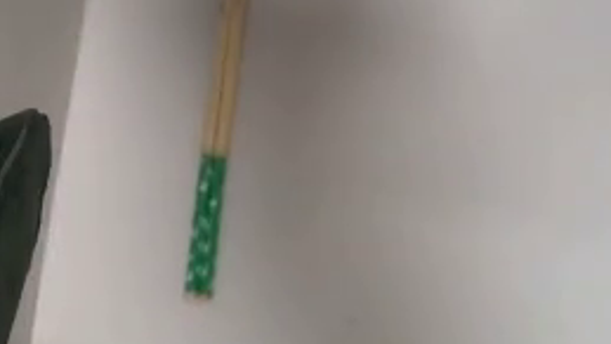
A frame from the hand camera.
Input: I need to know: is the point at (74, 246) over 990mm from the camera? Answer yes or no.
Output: No.
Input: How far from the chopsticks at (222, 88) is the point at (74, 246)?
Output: Around 113mm.
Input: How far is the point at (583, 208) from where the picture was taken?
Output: Around 382mm.
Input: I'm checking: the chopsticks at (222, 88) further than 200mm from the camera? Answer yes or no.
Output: Yes.
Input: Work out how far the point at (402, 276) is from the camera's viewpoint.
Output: Around 388mm.
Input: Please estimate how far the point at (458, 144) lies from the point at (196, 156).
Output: Around 134mm.
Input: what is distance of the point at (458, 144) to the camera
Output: Around 389mm.
